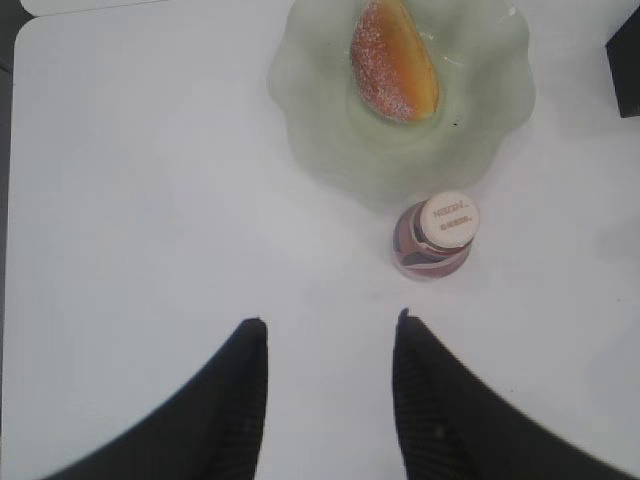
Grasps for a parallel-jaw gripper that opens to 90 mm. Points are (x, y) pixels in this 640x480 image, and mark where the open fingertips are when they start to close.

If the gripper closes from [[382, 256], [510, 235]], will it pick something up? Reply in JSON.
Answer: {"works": true}

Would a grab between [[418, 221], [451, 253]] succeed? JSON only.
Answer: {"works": false, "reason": "too_narrow"}

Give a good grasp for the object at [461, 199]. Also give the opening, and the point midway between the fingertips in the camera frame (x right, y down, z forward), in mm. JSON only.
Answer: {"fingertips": [[400, 207], [470, 269]], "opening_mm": 57, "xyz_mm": [70, 8, 303]}

